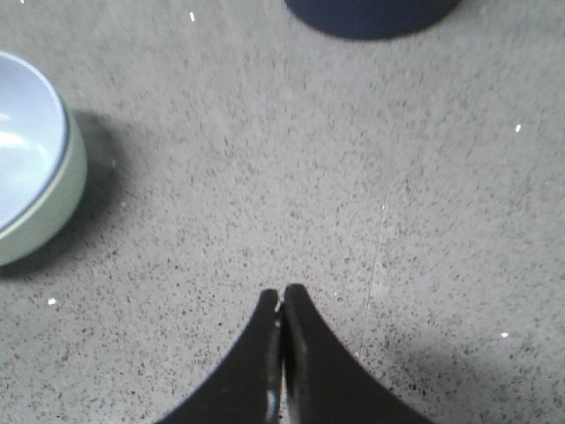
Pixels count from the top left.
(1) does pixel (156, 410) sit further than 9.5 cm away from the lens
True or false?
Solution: True.
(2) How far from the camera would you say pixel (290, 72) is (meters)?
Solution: 0.341 m.
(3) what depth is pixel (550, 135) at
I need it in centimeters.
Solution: 28.7 cm.
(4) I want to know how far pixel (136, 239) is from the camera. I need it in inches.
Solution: 11.3 in.
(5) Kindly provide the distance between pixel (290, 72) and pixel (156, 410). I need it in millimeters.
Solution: 249 mm.
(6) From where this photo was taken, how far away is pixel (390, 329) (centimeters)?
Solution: 24.0 cm.
